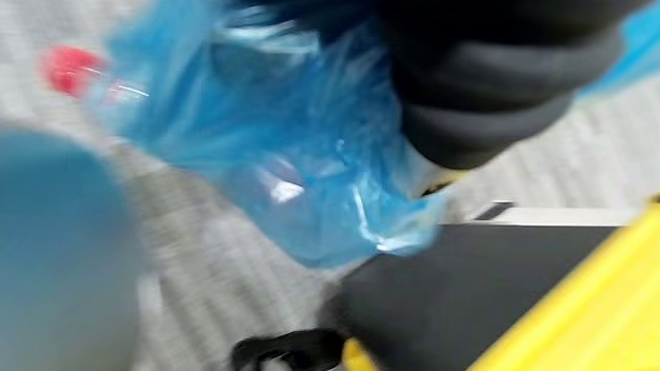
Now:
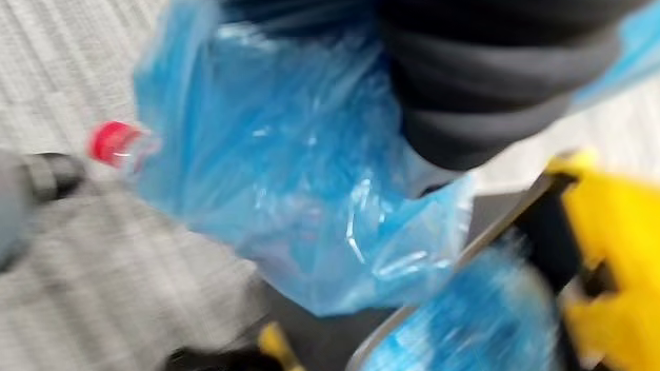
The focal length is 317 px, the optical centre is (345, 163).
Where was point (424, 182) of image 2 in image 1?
on the gripper
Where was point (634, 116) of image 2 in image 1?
out of view
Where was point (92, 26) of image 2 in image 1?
hidden
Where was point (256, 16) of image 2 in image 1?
moved
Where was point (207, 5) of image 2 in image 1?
moved
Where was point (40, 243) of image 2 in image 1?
[203, 237]
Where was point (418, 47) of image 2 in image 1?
on the gripper
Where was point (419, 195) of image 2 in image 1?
on the gripper
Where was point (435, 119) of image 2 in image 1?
on the gripper
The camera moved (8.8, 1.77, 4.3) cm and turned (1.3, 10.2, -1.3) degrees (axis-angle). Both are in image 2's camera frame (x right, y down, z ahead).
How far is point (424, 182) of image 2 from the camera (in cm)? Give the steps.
In image 1: it moves with the camera, so can't triangulate
Depth by eye ≈ 8.4 cm
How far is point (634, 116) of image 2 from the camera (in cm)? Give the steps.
In image 1: out of view, so can't triangulate
Depth by eye ≈ 120.4 cm
